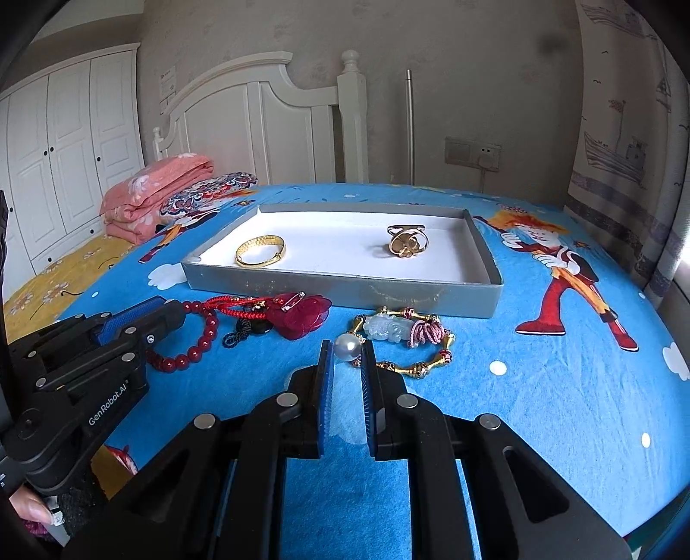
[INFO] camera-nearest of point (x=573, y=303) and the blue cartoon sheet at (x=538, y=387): The blue cartoon sheet at (x=538, y=387)
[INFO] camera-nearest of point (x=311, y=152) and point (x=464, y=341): Point (x=464, y=341)
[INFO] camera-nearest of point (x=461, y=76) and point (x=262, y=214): Point (x=262, y=214)
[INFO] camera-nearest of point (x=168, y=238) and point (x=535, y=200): Point (x=168, y=238)
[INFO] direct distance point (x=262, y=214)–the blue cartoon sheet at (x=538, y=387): 38.3 centimetres
